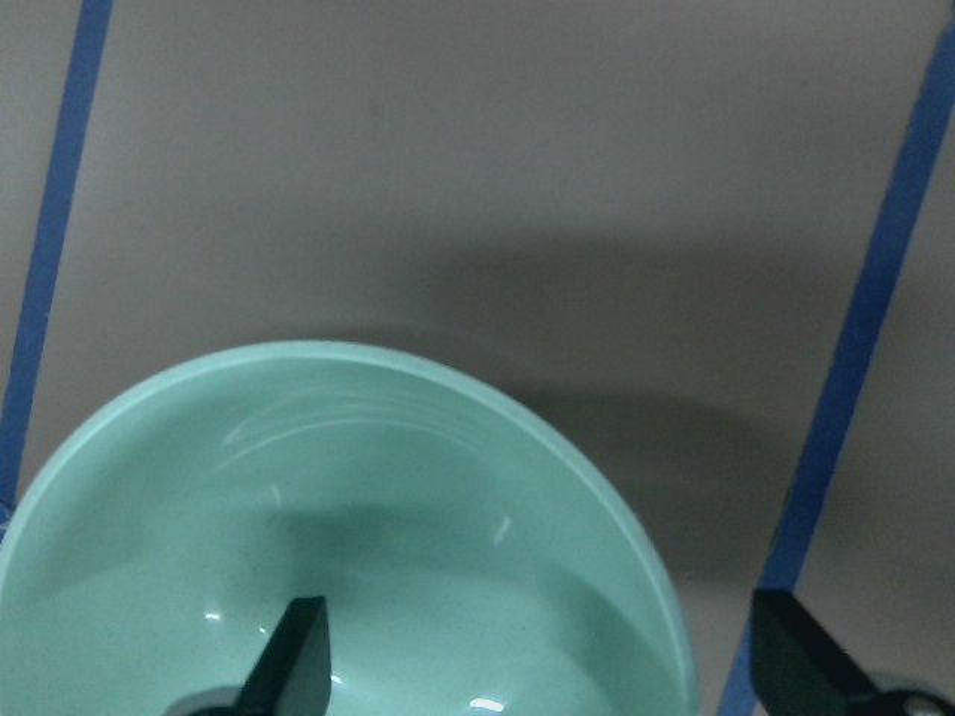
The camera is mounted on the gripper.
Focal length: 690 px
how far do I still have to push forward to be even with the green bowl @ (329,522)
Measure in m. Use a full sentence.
Looking down the gripper's axis, the fingertips are behind the green bowl @ (329,522) by 0.033 m.

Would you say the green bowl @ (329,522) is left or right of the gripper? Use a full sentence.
To reach the green bowl @ (329,522), the hand has to go left.

